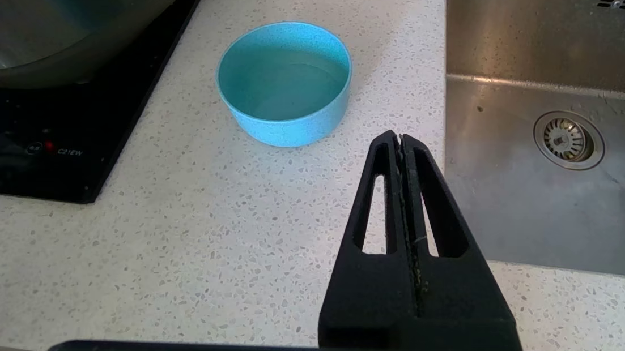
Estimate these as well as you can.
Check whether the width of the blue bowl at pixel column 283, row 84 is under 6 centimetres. No.
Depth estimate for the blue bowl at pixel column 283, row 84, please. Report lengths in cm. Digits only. 34.1
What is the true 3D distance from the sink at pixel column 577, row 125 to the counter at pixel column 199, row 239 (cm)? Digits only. 48.7
